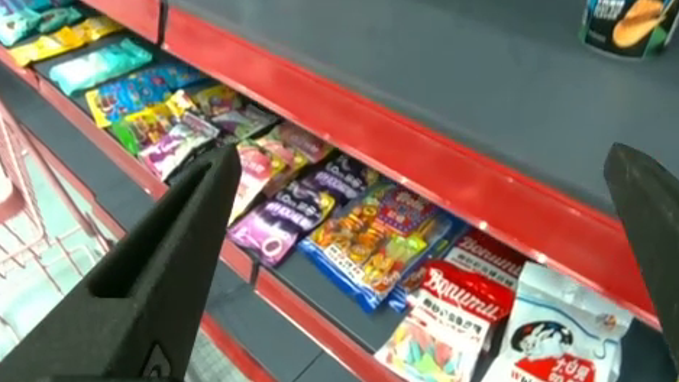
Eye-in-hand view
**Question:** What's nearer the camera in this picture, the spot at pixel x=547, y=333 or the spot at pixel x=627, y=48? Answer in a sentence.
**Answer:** The spot at pixel x=627, y=48 is the nearer one.

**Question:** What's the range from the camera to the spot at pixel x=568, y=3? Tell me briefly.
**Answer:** Estimated at 411 millimetres.

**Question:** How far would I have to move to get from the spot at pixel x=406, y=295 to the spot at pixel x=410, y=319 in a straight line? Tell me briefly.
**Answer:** Approximately 46 millimetres.

